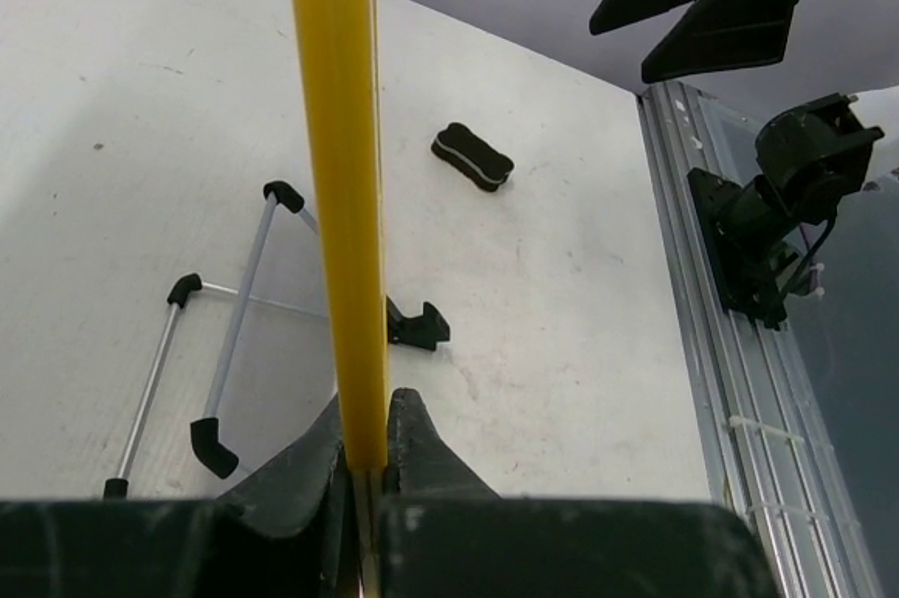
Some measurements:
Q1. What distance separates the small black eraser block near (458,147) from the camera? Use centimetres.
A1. Looking through the camera, the small black eraser block near (458,147) is about 53.6 centimetres away.

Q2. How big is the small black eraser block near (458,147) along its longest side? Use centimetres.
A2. A ruler laid along the small black eraser block near (458,147) would read about 7.1 centimetres.

